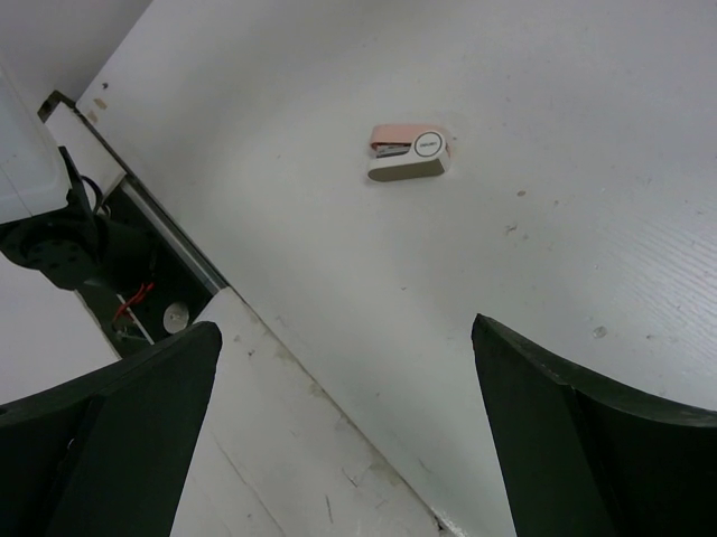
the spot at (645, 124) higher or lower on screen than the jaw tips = higher
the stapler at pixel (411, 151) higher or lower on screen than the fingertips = higher
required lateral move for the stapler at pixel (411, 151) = right
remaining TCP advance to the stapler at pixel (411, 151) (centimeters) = 19.9
